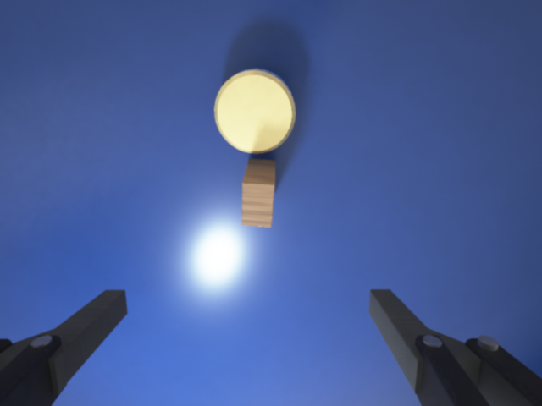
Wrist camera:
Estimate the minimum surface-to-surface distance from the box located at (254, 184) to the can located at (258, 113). 1.7 centimetres
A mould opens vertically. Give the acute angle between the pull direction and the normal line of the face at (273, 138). 0°
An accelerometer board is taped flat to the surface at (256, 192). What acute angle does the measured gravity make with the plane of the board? 90°
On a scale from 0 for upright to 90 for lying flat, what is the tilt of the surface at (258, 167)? 0°
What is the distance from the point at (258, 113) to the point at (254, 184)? 7.4 centimetres
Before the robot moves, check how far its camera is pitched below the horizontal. 62°
